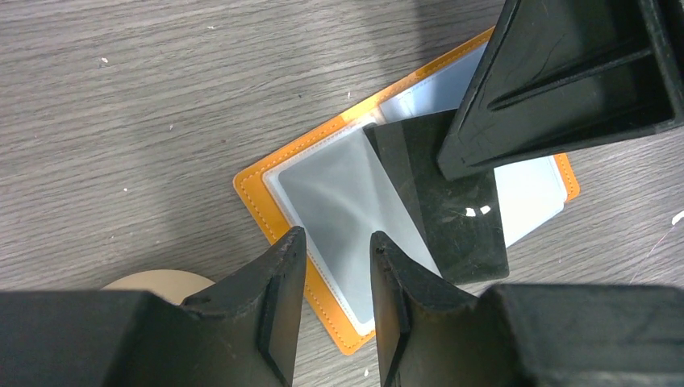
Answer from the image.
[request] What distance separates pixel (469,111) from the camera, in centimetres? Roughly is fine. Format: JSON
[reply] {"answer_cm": 13}
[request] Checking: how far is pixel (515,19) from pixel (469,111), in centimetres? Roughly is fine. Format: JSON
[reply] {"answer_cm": 3}
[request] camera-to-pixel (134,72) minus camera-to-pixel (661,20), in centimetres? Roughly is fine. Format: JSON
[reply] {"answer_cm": 5}
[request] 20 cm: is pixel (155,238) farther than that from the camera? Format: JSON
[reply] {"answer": false}
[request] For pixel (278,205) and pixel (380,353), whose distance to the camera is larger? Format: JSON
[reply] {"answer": "pixel (278,205)"}
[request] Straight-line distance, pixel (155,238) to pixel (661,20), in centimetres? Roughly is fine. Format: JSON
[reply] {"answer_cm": 19}
